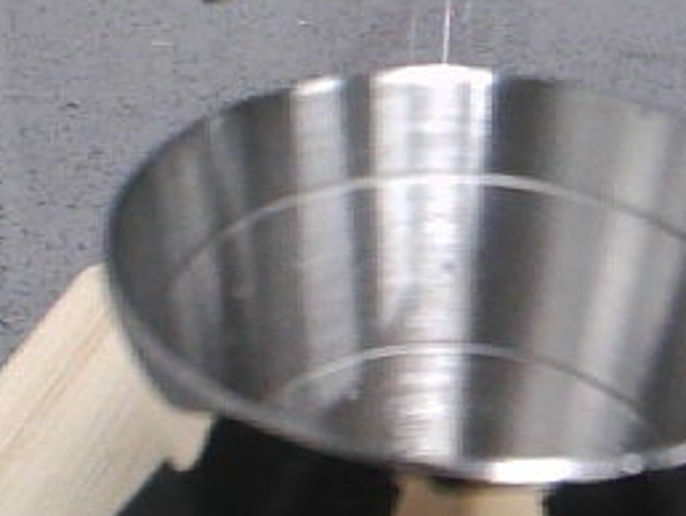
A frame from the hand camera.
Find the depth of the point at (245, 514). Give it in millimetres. 80 mm, roughly.
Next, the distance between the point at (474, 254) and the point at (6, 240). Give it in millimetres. About 307 mm, straight-line.
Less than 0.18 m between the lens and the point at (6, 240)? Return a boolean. False
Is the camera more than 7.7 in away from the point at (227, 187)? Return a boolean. False
